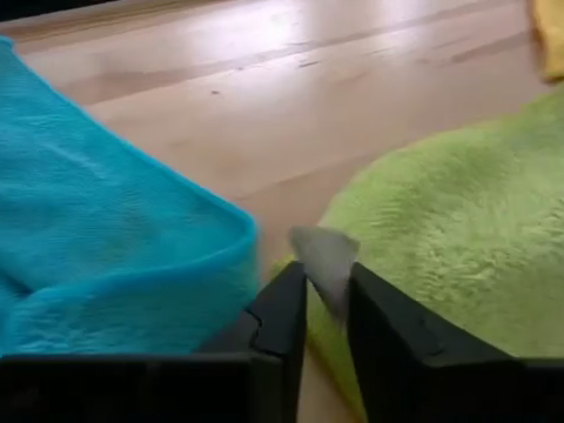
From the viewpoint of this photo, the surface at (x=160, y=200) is 16.5 centimetres away.
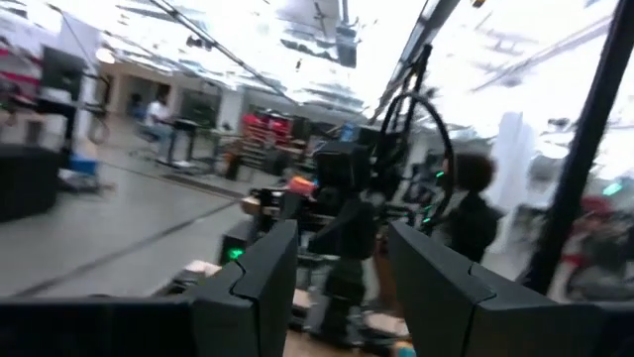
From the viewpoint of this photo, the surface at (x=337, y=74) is 511.0 centimetres away.
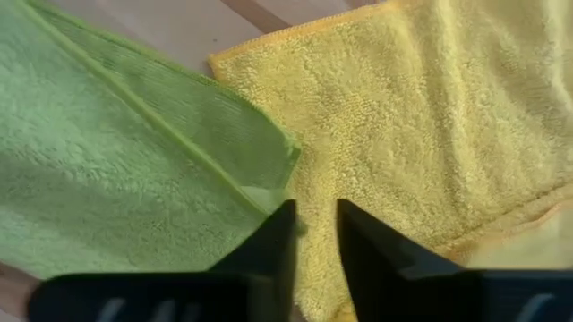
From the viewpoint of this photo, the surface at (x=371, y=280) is 7.2 centimetres away.
